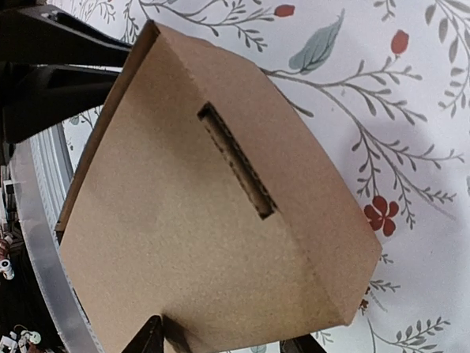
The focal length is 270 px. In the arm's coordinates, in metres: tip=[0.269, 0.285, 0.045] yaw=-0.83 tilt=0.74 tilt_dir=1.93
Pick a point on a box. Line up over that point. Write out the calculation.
Box: at (211, 218)
Going straight down, the gripper lands at: (221, 327)
Error right in the picture ≈ 0.008 m (as if seen from straight overhead; perspective puts the point's pixel left of the landing spot)
Error up in the picture ≈ 0.048 m
Picture right, in the arm's axes = (cos(yaw), sin(yaw)) = (cos(-0.83), sin(-0.83)) = (0.675, -0.738)
Picture up, in the arm's axes = (-sin(yaw), cos(yaw)) = (0.738, 0.675)
Move = error right × picture right + error up × picture up = 0.008 × (0.675, -0.738) + 0.048 × (0.738, 0.675) = (0.041, 0.026) m
New position = tip + move = (0.269, 0.285) + (0.041, 0.026) = (0.310, 0.311) m
Distance to move = √(0.041² + 0.026²) = 0.049 m
Lined up before moving (within 0.02 m)? 0.049 ≥ 0.02, so no
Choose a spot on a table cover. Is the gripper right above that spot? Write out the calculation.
Table cover: at (372, 73)
Going straight down, the gripper lands at: (221, 327)
Error right in the picture ≈ 0.041 m
Error up in the picture ≈ 0.092 m
Picture right, in the arm's axes = (cos(yaw), sin(yaw)) = (cos(-0.83), sin(-0.83)) = (0.675, -0.738)
Picture up, in the arm's axes = (-sin(yaw), cos(yaw)) = (0.738, 0.675)
Move = error right × picture right + error up × picture up = 0.041 × (0.675, -0.738) + 0.092 × (0.738, 0.675) = (0.096, 0.032) m
New position = tip + move = (0.269, 0.285) + (0.096, 0.032) = (0.365, 0.317) m
Distance to move = √(0.096² + 0.032²) = 0.101 m
Lined up (within 0.02 m)? 0.101 ≥ 0.02, so no
